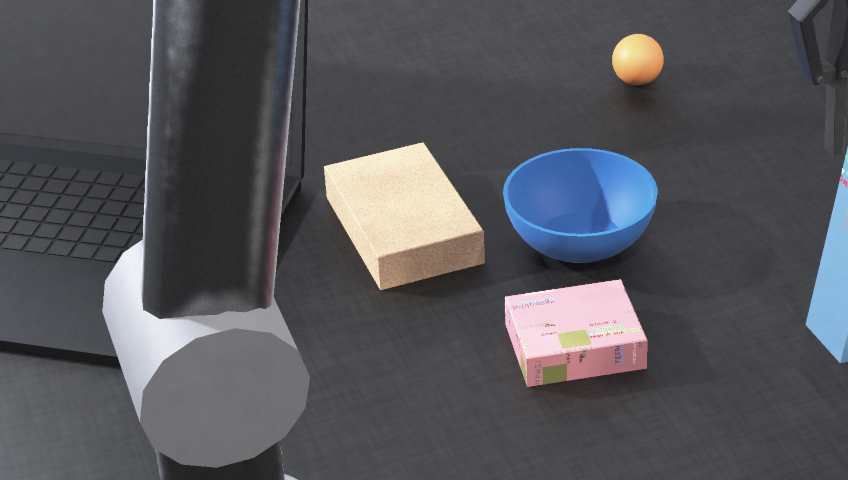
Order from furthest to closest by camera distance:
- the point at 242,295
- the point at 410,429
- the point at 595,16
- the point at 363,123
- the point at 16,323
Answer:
the point at 595,16
the point at 363,123
the point at 16,323
the point at 410,429
the point at 242,295

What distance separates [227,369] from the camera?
1048 millimetres

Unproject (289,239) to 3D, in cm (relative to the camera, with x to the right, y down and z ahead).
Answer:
(-10.3, 0.0, 148.9)

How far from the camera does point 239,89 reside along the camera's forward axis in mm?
971

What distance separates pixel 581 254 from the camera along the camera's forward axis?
141.2 centimetres

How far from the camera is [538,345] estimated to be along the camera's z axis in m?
1.33

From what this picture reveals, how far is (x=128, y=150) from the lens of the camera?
5.144ft

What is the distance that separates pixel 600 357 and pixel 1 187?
0.52 meters

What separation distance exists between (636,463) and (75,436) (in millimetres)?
378

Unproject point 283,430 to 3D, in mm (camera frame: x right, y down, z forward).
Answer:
(-78, 106, 1085)

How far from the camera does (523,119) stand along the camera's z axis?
1610 mm

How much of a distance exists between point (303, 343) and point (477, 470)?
183mm

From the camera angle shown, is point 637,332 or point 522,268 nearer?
point 637,332

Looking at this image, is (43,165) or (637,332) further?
(43,165)

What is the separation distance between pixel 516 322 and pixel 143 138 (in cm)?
38.2

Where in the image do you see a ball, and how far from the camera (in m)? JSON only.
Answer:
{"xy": [637, 59], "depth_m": 1.615}

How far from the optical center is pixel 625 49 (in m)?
1.62

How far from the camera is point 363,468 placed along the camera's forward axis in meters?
1.28
